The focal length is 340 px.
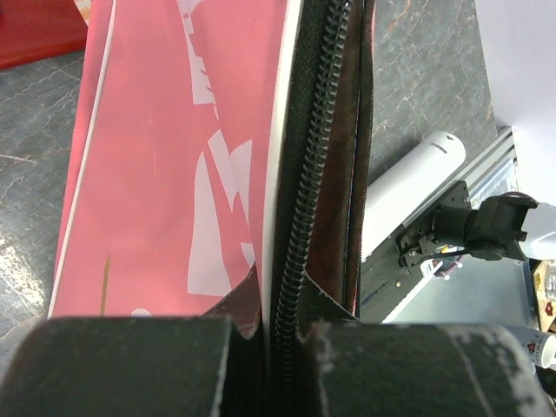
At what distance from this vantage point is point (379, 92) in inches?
18.87

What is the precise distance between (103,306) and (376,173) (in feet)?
1.24

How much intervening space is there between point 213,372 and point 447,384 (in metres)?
0.02

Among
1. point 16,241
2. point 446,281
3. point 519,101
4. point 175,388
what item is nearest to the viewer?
point 175,388

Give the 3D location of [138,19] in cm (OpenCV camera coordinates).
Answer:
(-11.8, -15.6, 27.6)

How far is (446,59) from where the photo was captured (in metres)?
0.56

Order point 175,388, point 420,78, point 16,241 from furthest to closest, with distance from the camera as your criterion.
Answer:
point 420,78
point 16,241
point 175,388

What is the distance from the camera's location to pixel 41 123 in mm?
271

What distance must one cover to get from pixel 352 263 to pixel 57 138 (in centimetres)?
26.6

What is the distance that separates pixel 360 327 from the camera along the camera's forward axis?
3.4cm

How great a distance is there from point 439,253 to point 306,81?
22.58 inches

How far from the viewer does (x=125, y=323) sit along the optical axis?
0.113 feet

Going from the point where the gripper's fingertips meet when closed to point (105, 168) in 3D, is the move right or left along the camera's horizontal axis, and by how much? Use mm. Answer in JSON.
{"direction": "left", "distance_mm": 151}

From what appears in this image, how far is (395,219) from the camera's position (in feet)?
1.44

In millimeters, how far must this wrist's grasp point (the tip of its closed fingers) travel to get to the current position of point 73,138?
234

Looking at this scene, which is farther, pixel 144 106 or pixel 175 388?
pixel 144 106

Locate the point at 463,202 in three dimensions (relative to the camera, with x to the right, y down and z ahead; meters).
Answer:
(0.324, -0.012, 0.608)

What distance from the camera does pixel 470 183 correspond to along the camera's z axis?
24.99 inches

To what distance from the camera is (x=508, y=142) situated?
0.70 meters

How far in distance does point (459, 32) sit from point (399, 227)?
35.1 centimetres

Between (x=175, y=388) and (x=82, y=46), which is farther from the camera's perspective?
(x=82, y=46)

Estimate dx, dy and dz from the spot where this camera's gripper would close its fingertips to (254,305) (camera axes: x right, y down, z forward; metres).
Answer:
(-0.005, 0.005, -0.065)

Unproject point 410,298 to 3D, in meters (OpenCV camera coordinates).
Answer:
(0.212, 0.147, 0.564)

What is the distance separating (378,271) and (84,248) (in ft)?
1.28

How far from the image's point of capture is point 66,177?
0.28 m

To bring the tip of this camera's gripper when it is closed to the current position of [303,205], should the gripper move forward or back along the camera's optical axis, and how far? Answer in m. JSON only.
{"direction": "back", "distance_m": 0.070}

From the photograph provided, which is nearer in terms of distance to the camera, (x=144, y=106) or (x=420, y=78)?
(x=144, y=106)
